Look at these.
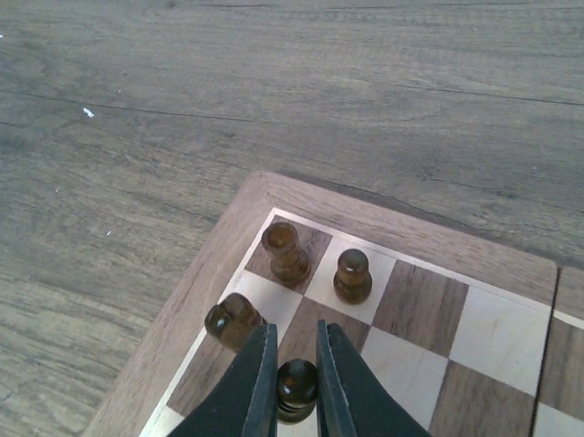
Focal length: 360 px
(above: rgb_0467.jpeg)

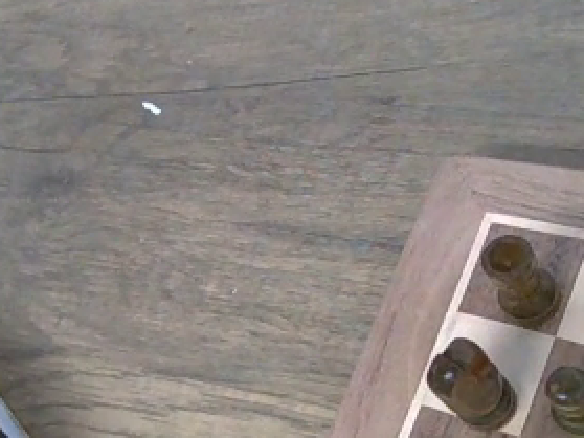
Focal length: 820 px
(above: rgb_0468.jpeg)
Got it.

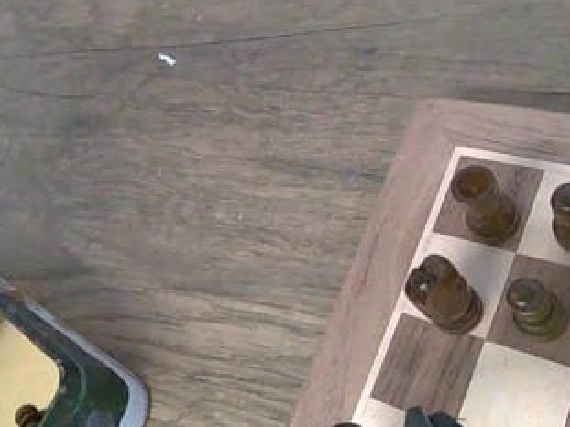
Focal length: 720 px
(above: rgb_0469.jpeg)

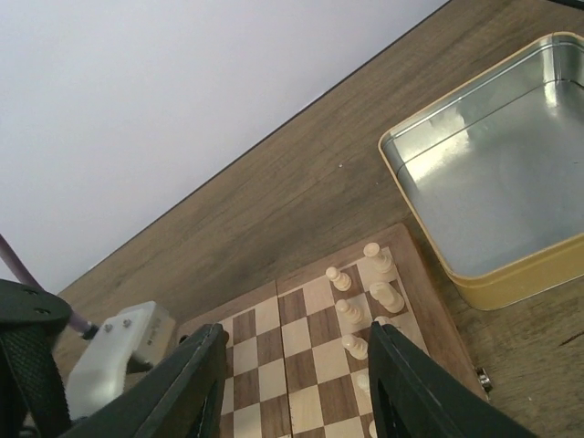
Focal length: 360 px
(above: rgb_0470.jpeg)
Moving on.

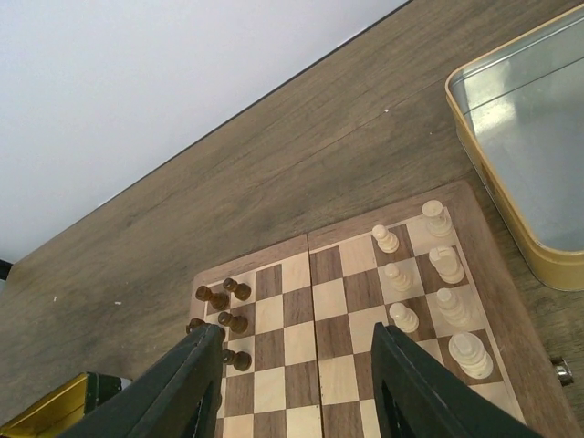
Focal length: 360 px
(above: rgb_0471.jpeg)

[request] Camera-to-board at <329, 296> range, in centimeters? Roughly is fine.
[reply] 29 cm
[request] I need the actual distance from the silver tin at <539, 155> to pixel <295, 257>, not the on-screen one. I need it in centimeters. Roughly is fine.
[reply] 22 cm
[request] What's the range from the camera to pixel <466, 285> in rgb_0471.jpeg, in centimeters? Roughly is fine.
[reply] 24 cm
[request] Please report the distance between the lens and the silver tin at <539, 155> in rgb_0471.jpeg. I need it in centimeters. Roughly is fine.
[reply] 28 cm
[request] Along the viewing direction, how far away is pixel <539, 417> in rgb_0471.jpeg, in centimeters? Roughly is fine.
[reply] 19 cm
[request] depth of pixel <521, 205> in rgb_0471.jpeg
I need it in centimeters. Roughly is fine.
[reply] 27 cm
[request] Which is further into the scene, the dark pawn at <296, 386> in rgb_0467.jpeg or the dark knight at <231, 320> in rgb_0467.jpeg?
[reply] the dark knight
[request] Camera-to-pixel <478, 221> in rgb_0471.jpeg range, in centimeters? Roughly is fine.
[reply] 26 cm
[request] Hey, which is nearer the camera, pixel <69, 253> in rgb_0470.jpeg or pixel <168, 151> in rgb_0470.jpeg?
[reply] pixel <168, 151> in rgb_0470.jpeg
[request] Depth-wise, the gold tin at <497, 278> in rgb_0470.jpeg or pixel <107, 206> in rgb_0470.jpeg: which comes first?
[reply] the gold tin at <497, 278> in rgb_0470.jpeg
